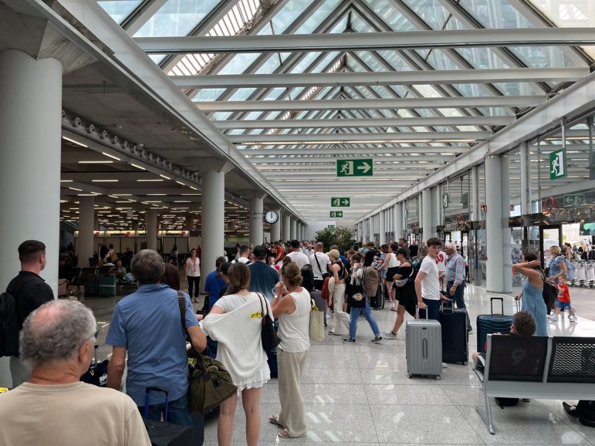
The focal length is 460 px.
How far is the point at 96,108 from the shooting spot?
1012cm

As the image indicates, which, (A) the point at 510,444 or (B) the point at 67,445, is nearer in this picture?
(B) the point at 67,445

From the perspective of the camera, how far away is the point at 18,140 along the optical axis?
5129 mm

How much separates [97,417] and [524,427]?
4294 mm

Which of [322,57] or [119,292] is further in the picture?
[119,292]

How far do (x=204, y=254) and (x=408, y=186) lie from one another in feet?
59.2

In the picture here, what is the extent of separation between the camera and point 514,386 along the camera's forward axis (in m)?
4.43

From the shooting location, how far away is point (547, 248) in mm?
13555

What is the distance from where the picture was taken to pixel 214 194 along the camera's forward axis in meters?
15.6

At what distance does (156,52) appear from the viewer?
8.27 metres

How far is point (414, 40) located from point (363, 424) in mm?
6788

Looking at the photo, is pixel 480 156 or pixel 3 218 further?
pixel 480 156

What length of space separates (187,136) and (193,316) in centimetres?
1001

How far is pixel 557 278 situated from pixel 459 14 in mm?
6559

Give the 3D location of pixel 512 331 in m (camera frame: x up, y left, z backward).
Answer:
(-1.17, -2.32, -4.95)

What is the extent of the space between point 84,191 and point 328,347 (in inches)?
777

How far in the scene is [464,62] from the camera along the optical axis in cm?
1219

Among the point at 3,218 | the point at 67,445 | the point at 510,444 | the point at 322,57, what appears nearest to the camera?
the point at 67,445

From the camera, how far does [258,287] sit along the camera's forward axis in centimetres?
645

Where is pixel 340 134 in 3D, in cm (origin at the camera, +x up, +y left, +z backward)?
(311, -152, -1608)

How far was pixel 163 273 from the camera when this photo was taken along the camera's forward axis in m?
3.20

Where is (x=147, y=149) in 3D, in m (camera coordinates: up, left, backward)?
(2.38, 4.86, -14.82)

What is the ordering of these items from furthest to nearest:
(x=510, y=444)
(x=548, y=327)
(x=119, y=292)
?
1. (x=119, y=292)
2. (x=548, y=327)
3. (x=510, y=444)
